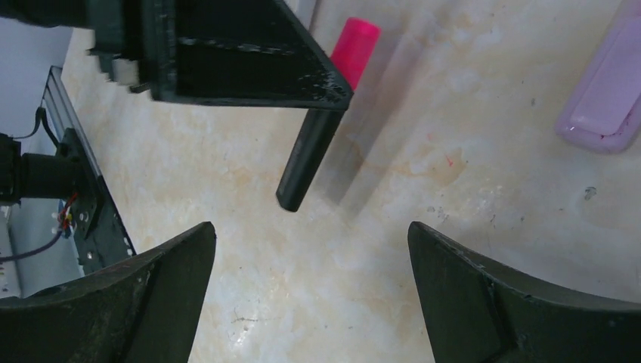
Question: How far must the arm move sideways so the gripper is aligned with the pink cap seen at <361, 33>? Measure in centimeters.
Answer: right 2.4 cm

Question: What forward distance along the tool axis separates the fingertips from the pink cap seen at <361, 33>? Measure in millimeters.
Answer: about 74 mm

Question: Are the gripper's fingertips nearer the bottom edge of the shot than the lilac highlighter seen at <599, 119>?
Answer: yes

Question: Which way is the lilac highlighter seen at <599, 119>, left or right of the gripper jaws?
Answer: right

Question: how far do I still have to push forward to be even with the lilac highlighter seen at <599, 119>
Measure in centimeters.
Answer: about 1.2 cm

